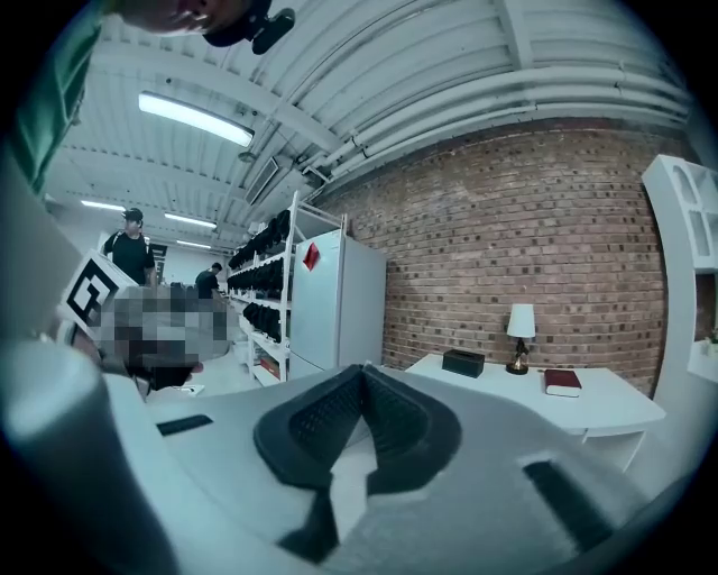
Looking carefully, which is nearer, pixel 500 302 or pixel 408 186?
pixel 500 302

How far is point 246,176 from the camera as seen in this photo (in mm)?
2120

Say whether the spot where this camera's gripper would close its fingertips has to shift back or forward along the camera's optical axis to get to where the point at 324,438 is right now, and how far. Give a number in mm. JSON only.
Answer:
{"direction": "back", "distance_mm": 45}

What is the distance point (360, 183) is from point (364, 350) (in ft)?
5.582

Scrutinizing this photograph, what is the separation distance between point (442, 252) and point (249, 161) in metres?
2.046

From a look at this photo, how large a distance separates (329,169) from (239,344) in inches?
96.34

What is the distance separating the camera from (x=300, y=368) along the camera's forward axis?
108.1cm

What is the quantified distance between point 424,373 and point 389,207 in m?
1.344

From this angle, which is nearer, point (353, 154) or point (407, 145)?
point (407, 145)

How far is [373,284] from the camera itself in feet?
3.958

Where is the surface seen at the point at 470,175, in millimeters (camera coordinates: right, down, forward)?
(797, -789, 1010)

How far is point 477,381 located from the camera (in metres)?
0.649

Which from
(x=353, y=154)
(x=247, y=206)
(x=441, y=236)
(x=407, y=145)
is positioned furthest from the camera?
(x=247, y=206)

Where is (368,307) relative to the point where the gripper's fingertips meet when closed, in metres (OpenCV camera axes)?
(0.044, 0.120, 1.055)

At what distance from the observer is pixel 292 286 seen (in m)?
1.322

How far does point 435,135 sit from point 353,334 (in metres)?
1.745

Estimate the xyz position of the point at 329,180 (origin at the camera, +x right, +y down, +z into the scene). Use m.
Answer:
(-0.402, -1.208, 1.811)

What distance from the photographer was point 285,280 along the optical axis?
1.221m

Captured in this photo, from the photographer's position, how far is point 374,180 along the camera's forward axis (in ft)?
5.323

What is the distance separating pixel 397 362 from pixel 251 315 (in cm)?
141.1

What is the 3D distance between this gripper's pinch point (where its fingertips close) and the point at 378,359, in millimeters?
1289

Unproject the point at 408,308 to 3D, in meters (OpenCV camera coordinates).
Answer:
(0.351, 0.201, 1.265)

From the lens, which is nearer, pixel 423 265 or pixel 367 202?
pixel 423 265

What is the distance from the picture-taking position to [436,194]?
1.184 meters

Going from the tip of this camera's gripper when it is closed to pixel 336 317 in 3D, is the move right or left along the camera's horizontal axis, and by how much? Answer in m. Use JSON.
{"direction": "left", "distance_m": 0.144}

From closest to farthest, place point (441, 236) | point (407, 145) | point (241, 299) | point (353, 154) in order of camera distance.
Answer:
1. point (441, 236)
2. point (407, 145)
3. point (353, 154)
4. point (241, 299)

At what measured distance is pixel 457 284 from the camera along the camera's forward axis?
41.51 inches
